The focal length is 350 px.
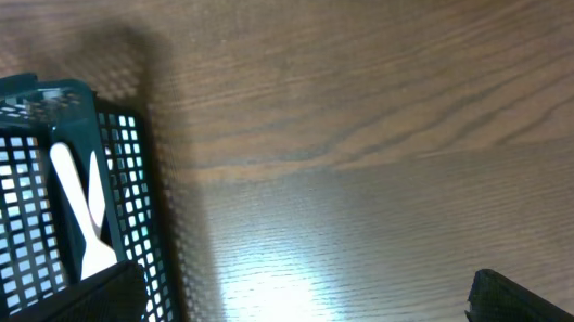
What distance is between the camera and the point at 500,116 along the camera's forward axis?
29.2 cm

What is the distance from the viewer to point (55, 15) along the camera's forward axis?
35.9cm

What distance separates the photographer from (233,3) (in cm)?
32.7

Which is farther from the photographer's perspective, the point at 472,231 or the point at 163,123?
the point at 163,123

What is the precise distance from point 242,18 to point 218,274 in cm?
24.4

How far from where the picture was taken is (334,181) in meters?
0.321

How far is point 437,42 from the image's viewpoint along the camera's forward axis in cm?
29.8

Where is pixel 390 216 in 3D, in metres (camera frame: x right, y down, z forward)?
(0.094, 0.050, 0.314)

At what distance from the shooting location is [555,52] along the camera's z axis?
0.282m

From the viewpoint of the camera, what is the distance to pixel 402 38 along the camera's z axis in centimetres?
30.3

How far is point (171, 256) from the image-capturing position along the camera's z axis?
35.3cm

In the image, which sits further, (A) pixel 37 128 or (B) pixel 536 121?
(A) pixel 37 128

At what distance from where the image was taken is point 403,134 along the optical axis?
30.7 cm

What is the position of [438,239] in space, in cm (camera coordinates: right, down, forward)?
(13.6, 7.0, 30.7)

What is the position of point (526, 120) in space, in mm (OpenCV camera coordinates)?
(205, -34, 289)

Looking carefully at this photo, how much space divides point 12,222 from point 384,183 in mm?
328

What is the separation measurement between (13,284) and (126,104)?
0.599ft

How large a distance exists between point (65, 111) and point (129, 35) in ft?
0.304

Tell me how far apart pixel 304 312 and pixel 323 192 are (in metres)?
0.118

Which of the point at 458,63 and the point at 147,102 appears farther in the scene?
the point at 147,102

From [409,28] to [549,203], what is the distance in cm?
19.3
